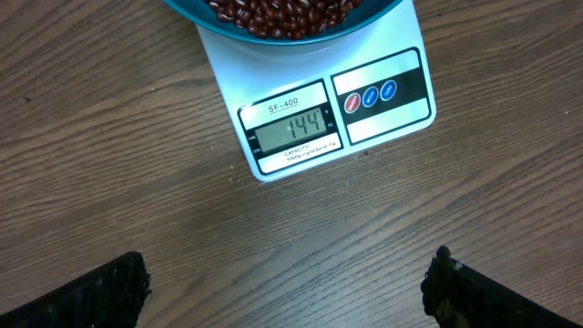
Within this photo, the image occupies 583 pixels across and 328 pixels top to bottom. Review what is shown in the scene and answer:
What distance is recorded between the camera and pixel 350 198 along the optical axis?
0.838 feet

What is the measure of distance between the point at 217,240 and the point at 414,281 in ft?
0.599

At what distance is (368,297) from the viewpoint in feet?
0.888

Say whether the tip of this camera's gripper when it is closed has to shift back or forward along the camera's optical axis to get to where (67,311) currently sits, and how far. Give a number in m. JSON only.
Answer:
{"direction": "back", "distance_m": 0.031}

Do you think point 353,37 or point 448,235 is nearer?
point 353,37

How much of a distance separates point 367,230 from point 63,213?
0.856ft

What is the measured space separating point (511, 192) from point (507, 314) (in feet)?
0.804

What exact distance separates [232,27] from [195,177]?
0.124 metres

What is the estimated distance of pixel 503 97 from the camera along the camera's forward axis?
24.7 cm

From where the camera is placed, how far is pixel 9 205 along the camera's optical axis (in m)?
0.245

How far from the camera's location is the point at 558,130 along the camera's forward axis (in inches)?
9.96

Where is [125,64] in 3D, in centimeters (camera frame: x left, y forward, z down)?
(13.2, 23.2, -7.9)

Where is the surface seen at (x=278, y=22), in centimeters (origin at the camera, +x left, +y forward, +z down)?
(0.9, 18.0, -8.7)

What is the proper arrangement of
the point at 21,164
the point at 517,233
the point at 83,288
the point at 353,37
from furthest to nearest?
the point at 517,233 > the point at 21,164 > the point at 353,37 > the point at 83,288

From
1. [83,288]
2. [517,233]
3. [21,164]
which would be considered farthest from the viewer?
[517,233]

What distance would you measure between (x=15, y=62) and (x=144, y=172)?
12.8 centimetres

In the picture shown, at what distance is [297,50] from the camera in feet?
0.698

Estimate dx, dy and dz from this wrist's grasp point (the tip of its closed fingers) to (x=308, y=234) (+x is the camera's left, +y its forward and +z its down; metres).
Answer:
(-0.014, 0.164, 0.027)

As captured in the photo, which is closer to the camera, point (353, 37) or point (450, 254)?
point (353, 37)

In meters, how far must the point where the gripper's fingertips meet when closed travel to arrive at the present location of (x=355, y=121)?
0.157

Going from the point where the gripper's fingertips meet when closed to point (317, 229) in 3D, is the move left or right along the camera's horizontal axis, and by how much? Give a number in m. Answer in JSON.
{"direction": "right", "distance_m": 0.022}

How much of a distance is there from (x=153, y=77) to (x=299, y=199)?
6.07 inches

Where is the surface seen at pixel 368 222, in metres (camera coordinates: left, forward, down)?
(-0.066, 0.259, 0.051)

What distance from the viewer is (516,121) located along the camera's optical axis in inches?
9.86

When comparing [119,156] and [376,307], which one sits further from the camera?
[376,307]

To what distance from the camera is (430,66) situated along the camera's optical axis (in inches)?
9.47

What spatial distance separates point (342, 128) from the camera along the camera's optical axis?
229mm
